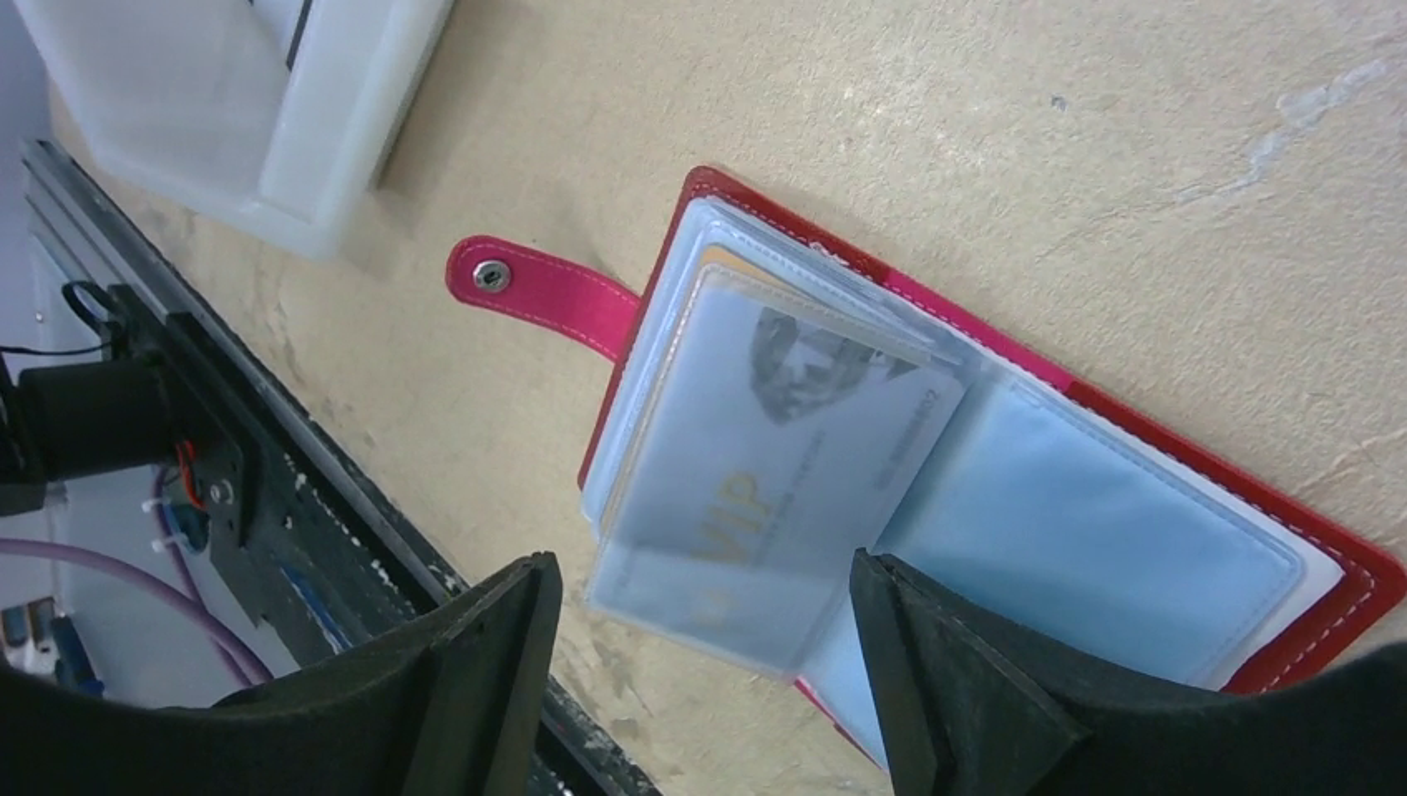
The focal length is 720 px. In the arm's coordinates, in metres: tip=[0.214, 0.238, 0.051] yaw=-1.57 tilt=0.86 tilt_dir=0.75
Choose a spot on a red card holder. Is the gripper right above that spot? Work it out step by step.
Red card holder: at (555, 294)
Where the gripper would land: (758, 557)
Error right in the picture: about -0.075 m
Error up in the picture: about 0.059 m
Picture right, in the arm's axes = (cos(yaw), sin(yaw)) = (cos(-1.57), sin(-1.57)) = (0.001, -1.000)
Picture up, in the arm's axes = (-sin(yaw), cos(yaw)) = (1.000, 0.001)
Move = error right * picture right + error up * picture up = -0.075 * (0.001, -1.000) + 0.059 * (1.000, 0.001) = (0.059, 0.075) m
Goal = tip + move = (0.214, 0.238) + (0.059, 0.075) = (0.273, 0.313) m
Distance to move = sqrt(0.059^2 + 0.075^2) = 0.095 m
Lined up (within 0.02 m)? 0.095 >= 0.02, so no
